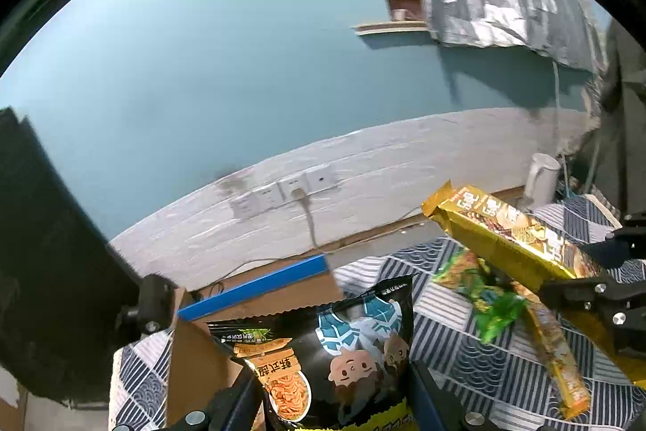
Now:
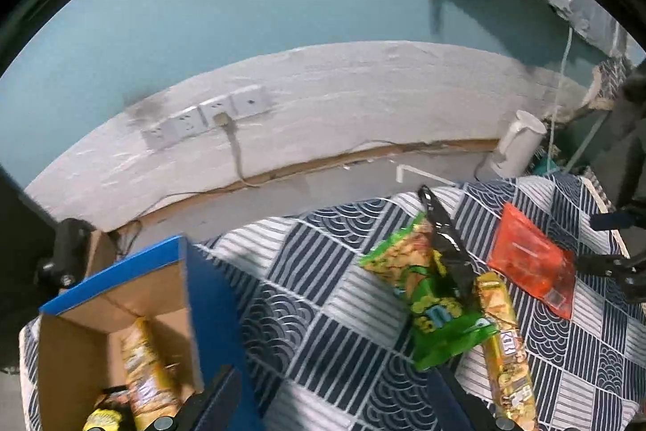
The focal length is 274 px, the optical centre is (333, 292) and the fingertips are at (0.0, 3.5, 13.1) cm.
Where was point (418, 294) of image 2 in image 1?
[474, 285]
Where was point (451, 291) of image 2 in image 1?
[495, 280]
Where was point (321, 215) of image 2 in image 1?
[403, 252]
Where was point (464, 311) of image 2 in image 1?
[506, 292]
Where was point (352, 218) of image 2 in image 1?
[424, 252]
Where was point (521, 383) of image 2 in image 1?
[559, 341]
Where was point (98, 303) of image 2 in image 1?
[233, 311]
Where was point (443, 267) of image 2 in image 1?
[487, 267]
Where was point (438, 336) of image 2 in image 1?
[492, 313]
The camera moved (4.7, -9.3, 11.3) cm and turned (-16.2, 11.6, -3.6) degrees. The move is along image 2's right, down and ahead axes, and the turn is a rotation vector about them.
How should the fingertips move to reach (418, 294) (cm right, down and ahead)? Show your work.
In image 1: (474, 285)
Lens distortion: significant, but it mostly cancels in the depth
With the camera's turn undone = (474, 285) rotated by (16.2, -11.6, 3.6) degrees = (416, 215)
Parallax in y = 215 - 294 = -79 px
Pixels from centre = 215 - 292 = -77 px
Depth = (focal length * move down - pixels from centre * move ahead) / parallax = (274 * (-9.3) - (-77) * 11.3) / (-79) = (-2548.2 - (-870.1)) / (-79) = -1678.1 / (-79) = 21.2 cm
Right of the camera ≈ 6.9 cm
Down from the camera ≈ 0.2 cm
Offset = (right, down, depth) - fingertips = (6.9, 0.2, 21.2) - (0.0, 3.5, 13.1) = (6.9, -3.3, 8.1) cm
Would the fingertips close on that exact spot? no
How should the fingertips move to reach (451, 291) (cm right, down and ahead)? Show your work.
In image 1: (495, 280)
Lens distortion: significant, but it mostly cancels in the depth
With the camera's turn undone = (495, 280) rotated by (16.2, -11.6, 3.6) degrees = (435, 212)
Parallax in y = 212 - 291 = -79 px
Pixels from centre = 212 - 292 = -80 px
Depth = (focal length * move down - pixels from centre * move ahead) / parallax = (274 * (-9.3) - (-80) * 11.3) / (-79) = (-2548.2 - (-904)) / (-79) = -1644.2 / (-79) = 20.8 cm
Right of the camera ≈ 9.7 cm
Down from the camera ≈ -0.1 cm
Offset = (right, down, depth) - fingertips = (9.7, -0.1, 20.8) - (0.0, 3.5, 13.1) = (9.7, -3.6, 7.7) cm
Would the fingertips close on that exact spot? no
